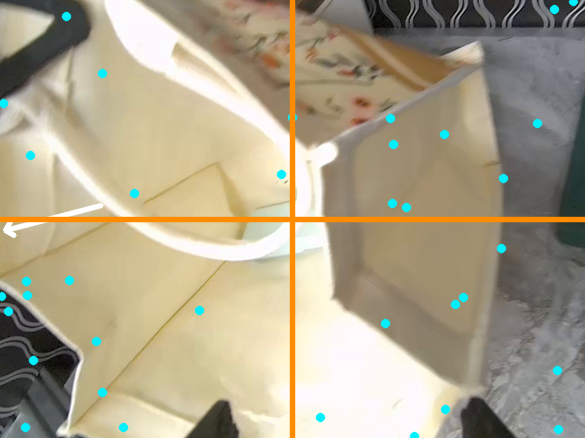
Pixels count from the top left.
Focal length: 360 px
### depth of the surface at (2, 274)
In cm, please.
I'd say 27.0 cm.

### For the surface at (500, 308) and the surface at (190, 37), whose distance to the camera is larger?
The surface at (500, 308) is further.

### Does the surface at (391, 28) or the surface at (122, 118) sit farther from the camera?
That would be the surface at (391, 28).

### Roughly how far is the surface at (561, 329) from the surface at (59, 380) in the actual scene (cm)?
approx 70.0 cm

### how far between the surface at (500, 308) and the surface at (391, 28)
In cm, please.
roughly 49.4 cm

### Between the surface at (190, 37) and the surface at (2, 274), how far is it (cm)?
Around 20.1 cm.

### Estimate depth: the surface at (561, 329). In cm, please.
30.4 cm.

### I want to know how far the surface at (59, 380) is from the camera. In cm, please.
Around 62.3 cm.

